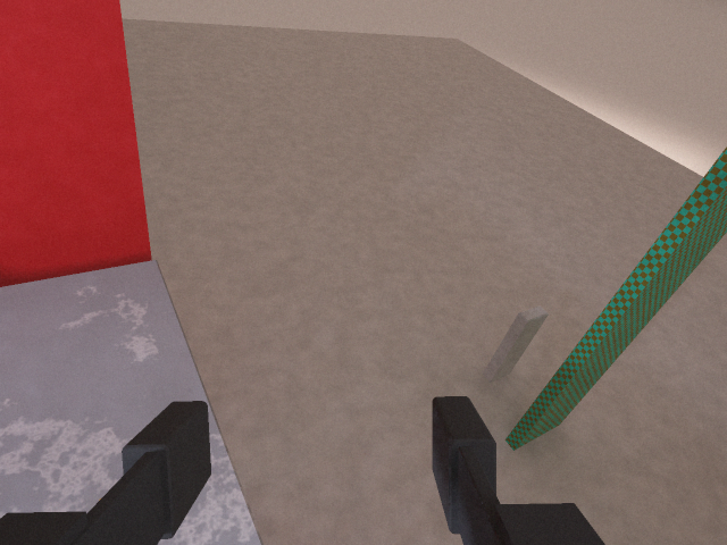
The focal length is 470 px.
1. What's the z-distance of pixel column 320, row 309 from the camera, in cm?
181
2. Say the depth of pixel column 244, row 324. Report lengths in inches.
66
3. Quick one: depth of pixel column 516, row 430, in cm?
147
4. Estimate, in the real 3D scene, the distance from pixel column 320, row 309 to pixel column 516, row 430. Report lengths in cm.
81
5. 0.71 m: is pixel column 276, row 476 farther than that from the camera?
Yes
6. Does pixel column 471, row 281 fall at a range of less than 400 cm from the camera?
Yes
